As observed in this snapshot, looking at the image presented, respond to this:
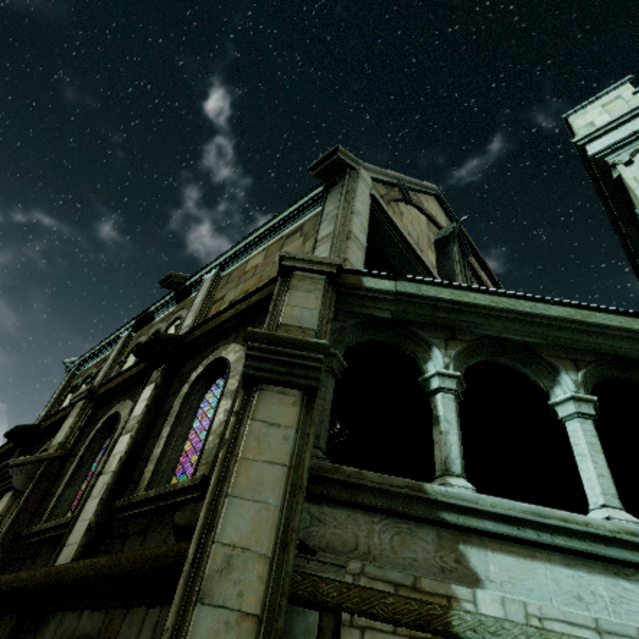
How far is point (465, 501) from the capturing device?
385 centimetres

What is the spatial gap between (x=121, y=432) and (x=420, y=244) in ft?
31.9

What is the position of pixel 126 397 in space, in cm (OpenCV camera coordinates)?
(-327, 130, 735)

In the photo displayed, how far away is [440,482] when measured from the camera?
4.24 m

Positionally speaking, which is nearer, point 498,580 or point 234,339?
point 498,580

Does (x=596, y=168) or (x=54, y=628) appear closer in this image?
(x=54, y=628)

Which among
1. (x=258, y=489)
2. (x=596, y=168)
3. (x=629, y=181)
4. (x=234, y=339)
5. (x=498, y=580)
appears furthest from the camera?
(x=596, y=168)

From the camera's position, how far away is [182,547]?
10.2 ft

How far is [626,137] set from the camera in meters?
9.82

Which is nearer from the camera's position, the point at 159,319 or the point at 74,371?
the point at 159,319

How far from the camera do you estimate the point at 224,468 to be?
3.48 metres

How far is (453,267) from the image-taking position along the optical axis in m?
13.0

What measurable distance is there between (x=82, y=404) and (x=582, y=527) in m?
7.54

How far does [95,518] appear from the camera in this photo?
15.5ft

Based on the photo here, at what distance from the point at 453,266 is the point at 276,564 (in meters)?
11.2

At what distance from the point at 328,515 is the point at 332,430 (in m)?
5.28

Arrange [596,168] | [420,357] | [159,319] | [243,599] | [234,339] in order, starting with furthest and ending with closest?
[159,319] → [596,168] → [234,339] → [420,357] → [243,599]

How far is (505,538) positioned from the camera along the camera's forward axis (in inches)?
149

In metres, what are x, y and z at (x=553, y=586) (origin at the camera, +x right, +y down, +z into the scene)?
(1.73, 2.02, 3.62)

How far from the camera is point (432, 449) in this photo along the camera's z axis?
9.62 m

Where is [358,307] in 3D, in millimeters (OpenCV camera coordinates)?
(424, -131, 5628)

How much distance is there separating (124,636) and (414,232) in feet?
38.6

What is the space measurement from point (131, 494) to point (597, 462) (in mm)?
4830
